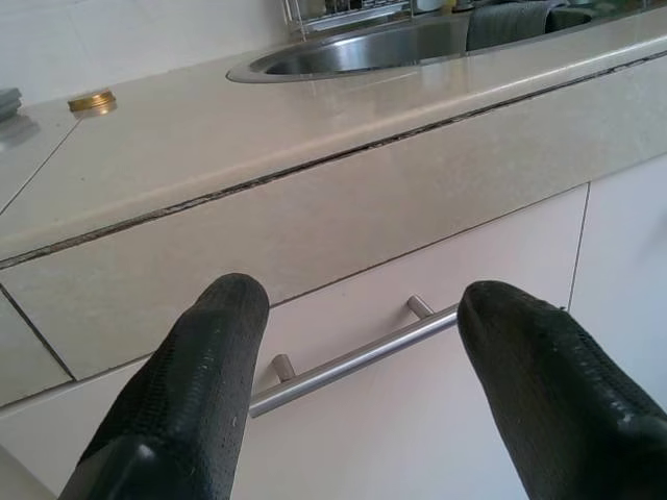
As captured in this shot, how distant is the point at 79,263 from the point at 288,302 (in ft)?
0.338

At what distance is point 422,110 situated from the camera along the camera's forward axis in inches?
8.38

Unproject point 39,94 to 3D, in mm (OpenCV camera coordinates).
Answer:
(-433, -233, 620)

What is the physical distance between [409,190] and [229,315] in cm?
16.5

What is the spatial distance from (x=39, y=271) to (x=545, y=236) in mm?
302

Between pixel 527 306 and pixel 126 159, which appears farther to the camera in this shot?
pixel 126 159

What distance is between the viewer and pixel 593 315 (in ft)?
1.250

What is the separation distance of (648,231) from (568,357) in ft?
1.196

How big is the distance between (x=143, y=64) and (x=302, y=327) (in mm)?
581

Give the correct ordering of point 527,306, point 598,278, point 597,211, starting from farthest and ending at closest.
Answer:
point 598,278
point 597,211
point 527,306

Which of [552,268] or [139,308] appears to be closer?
[139,308]

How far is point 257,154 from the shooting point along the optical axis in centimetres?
20.2

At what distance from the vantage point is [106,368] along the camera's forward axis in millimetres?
211

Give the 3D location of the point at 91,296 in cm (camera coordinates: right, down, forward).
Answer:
(-10.9, 2.0, 19.0)

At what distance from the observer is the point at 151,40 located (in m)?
0.633

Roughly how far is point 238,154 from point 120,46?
55.5 cm

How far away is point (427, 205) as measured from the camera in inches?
9.33

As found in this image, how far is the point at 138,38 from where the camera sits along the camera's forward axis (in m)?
0.625

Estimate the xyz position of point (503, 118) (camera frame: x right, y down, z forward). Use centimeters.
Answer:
(9.3, -7.3, 22.8)

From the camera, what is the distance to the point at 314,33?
0.659m

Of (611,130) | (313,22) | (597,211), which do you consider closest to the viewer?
(611,130)

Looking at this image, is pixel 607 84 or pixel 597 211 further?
pixel 597 211

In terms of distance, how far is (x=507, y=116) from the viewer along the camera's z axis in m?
0.228
